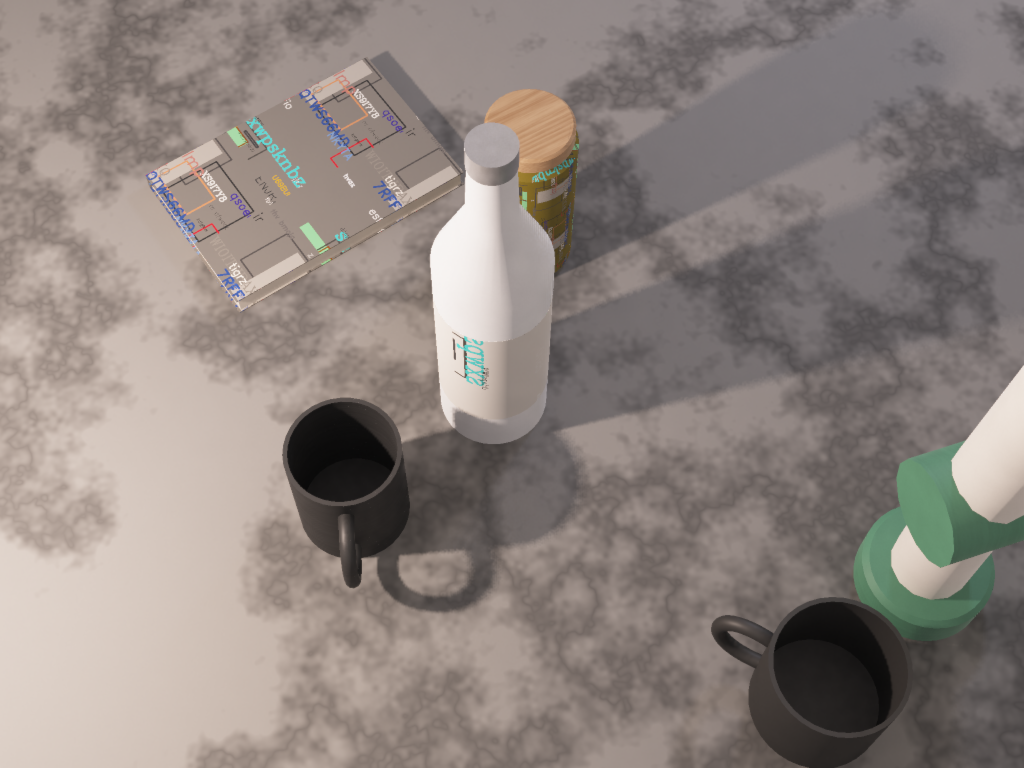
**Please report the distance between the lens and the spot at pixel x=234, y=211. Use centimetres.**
111.6

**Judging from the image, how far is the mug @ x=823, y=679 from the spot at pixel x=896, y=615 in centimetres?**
6.3

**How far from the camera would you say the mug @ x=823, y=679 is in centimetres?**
96.6

